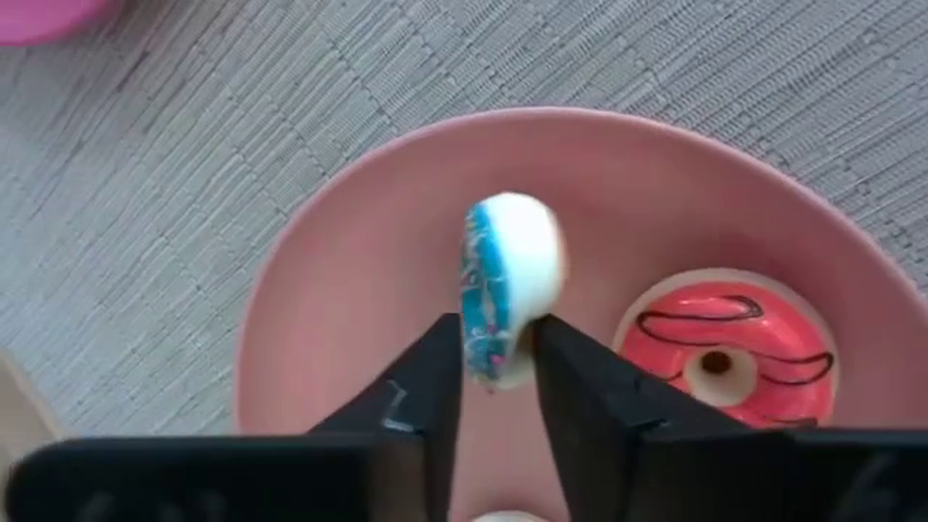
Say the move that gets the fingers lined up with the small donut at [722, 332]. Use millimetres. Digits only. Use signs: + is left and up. -50, +2
